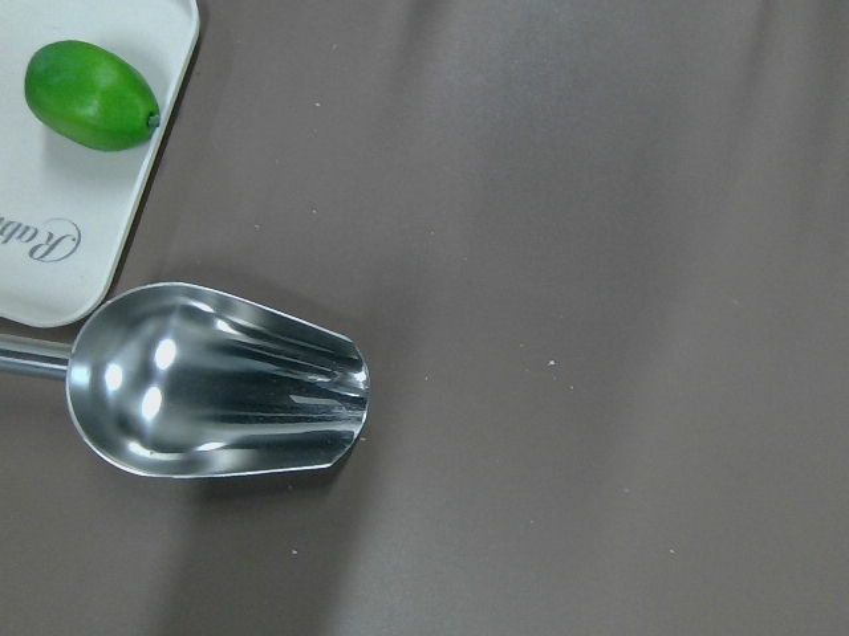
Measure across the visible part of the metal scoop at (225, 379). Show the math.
Actual size: about 15.1 cm
Edge pixels: (65, 379), (368, 379)
Size in the image = 368 - 65 = 303 px
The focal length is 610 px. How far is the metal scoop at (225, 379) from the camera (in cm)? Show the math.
Distance from the camera = focal length * actual size / size in the image = 610 * 15.1 / 303 = 30.4 cm
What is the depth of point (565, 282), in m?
0.35
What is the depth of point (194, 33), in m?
0.36
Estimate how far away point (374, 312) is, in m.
0.35
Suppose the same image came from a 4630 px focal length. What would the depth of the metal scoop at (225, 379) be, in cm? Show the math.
Distance from the camera = focal length * actual size / size in the image = 4630 * 15.1 / 303 = 230.7 cm
